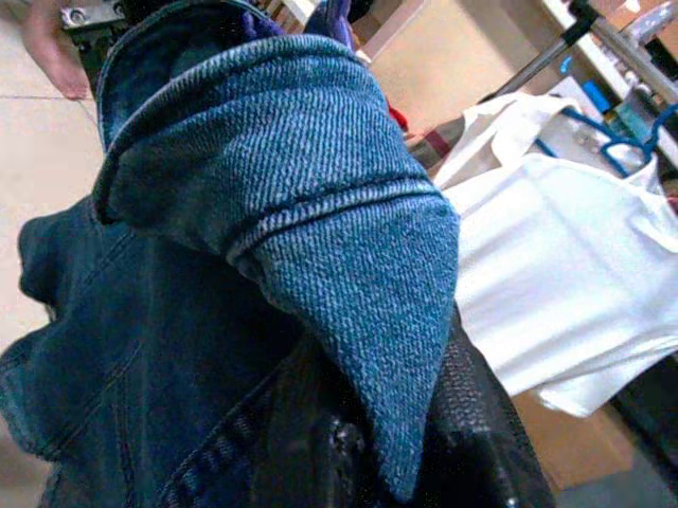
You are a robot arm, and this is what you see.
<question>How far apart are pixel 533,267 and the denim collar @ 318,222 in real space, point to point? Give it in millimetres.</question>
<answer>579</answer>
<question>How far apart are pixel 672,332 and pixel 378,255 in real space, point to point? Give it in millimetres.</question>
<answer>684</answer>
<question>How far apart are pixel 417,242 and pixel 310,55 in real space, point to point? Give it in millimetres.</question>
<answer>39</answer>
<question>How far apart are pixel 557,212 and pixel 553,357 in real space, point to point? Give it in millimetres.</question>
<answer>221</answer>
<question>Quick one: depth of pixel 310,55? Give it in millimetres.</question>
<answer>75</answer>
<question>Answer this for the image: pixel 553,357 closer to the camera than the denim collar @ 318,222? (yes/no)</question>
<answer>No.</answer>
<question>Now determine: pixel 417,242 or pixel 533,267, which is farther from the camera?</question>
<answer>pixel 533,267</answer>
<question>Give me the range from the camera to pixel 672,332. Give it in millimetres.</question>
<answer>571</answer>
